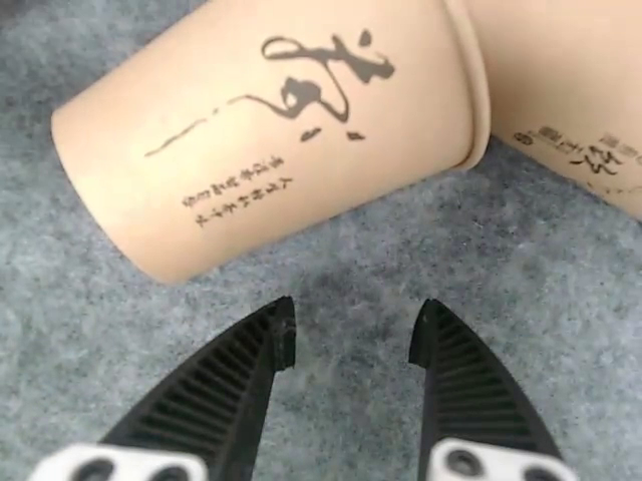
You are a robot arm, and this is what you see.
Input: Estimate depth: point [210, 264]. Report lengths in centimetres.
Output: 11.4 cm.
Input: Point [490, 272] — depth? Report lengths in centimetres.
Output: 15.2 cm.
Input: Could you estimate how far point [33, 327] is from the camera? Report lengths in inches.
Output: 5.6 in.
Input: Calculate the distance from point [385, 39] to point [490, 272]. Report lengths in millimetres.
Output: 92 mm.
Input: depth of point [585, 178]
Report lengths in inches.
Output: 5.0 in.
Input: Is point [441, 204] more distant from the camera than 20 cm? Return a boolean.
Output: False
